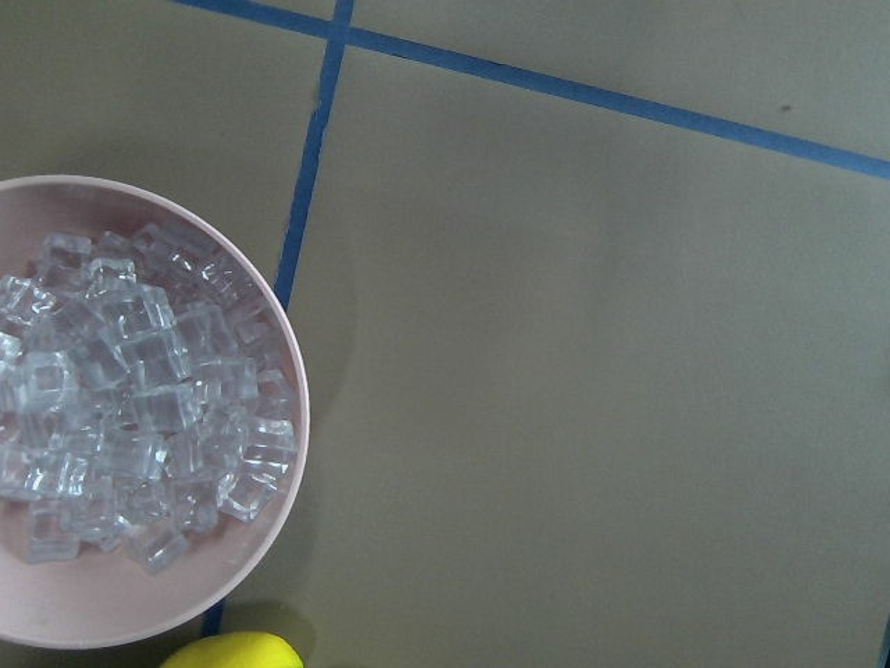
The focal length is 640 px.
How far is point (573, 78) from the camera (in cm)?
36.8
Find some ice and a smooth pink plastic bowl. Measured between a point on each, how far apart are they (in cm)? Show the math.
Ice: pixel (50, 543), depth ≈ 31.7 cm
Smooth pink plastic bowl: pixel (98, 599), depth ≈ 30.7 cm
Gap in the image plane ≈ 3.7 cm
Depth gap = 31.7 − 30.7 = 1.0 cm
Distance = √(gap in the image plane² + depth gap²) = √(3.7² + 1.0²) = 3.8 cm
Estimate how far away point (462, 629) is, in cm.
38.3
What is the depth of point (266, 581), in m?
0.376
